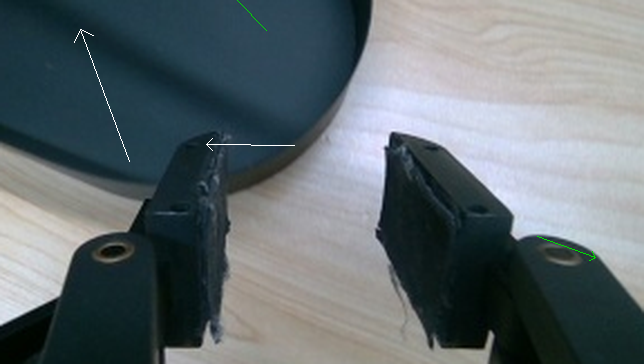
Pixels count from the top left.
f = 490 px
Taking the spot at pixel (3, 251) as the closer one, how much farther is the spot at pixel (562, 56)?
0.048 m
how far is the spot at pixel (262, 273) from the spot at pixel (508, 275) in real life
0.119 m
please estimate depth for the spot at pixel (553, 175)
0.206 m
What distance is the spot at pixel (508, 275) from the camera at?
0.076 m
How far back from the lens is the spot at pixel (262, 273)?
0.182 m
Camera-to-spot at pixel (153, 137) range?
0.189 m
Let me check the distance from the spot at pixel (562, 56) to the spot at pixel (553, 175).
0.055 m
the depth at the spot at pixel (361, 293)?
0.185 m
